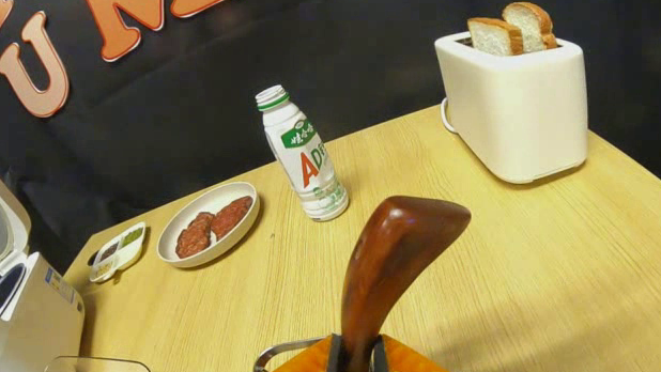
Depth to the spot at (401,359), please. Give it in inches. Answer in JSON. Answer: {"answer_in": 4.5}
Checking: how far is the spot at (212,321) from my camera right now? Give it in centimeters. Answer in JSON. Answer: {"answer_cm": 36.0}
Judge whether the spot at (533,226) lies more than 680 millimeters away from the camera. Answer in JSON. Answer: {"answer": false}
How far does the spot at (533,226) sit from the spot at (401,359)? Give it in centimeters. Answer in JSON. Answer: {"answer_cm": 25.1}
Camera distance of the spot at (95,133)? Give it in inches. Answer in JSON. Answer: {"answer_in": 28.7}
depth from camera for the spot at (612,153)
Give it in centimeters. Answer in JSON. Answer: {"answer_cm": 31.5}
